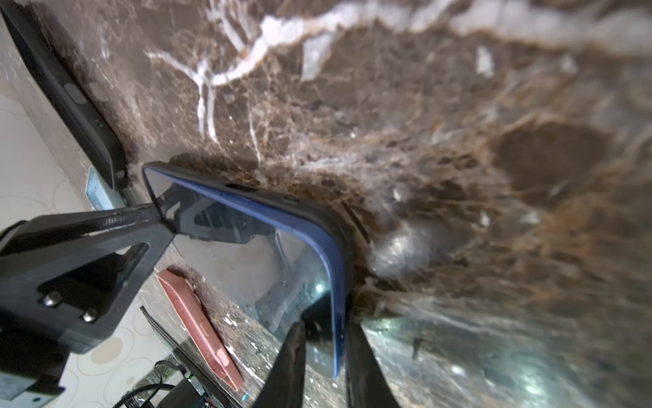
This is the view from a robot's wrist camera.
> In the picture, is moving to the pink case near <177, 289> from the centre a move towards or away from the left edge?
Towards
> Because of the pink case near <177, 289>, which side of the frame is the safe lane, right or left?
Right
